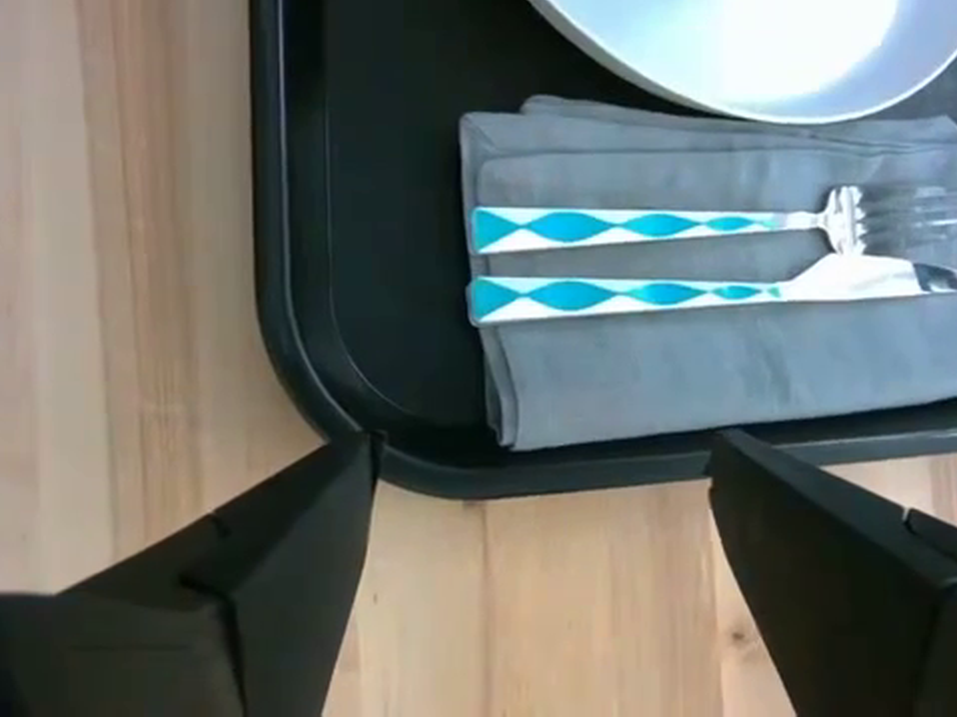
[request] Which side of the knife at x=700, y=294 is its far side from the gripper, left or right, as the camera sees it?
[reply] right
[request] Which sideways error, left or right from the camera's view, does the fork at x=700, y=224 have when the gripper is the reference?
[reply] right
